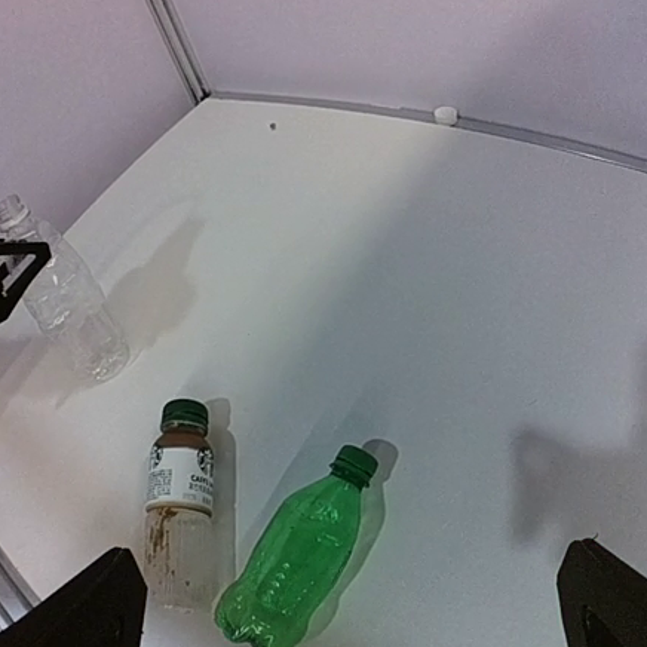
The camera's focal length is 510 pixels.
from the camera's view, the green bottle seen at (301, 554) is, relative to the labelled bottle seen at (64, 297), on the right.
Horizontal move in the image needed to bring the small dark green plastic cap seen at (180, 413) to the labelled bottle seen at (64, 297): left.
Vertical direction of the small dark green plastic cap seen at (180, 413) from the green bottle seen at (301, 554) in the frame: up
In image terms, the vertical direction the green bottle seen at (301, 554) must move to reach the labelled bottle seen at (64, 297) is up.
